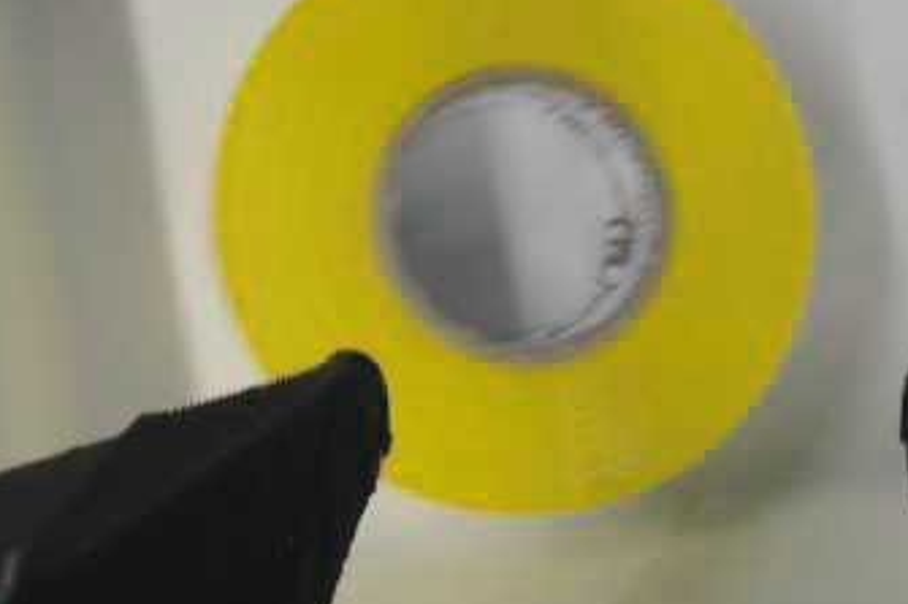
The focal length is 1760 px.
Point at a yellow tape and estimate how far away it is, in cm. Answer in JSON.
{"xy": [516, 212], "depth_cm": 23.4}
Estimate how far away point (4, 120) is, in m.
0.218
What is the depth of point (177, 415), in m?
0.128
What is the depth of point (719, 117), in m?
0.221
